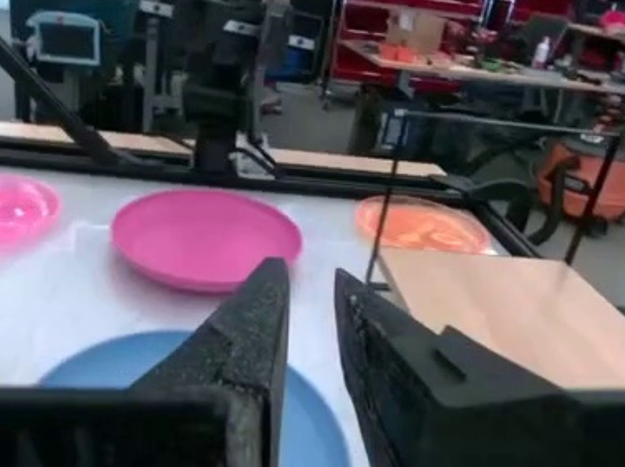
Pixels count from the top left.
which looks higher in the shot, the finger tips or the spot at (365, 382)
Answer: the finger tips
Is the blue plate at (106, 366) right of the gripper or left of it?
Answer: left
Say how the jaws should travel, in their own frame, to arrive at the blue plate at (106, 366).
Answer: left by 0.105 m, down by 0.176 m, forward by 0.187 m
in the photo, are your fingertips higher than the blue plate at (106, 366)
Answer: yes
